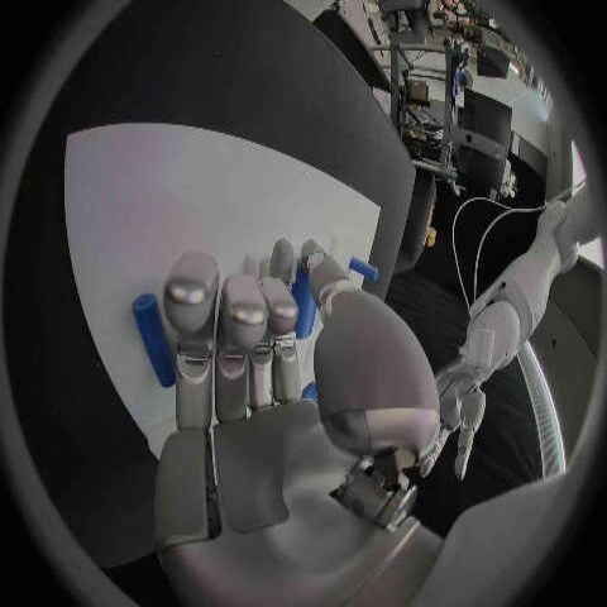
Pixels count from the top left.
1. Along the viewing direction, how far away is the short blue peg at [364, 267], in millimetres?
226 millimetres
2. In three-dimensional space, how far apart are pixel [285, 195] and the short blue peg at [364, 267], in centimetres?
14.6 centimetres
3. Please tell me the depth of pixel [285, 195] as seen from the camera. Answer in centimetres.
12.8 centimetres
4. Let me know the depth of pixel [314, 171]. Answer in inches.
5.5 inches
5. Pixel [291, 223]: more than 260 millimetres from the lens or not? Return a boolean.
false
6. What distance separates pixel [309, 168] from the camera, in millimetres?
135 millimetres
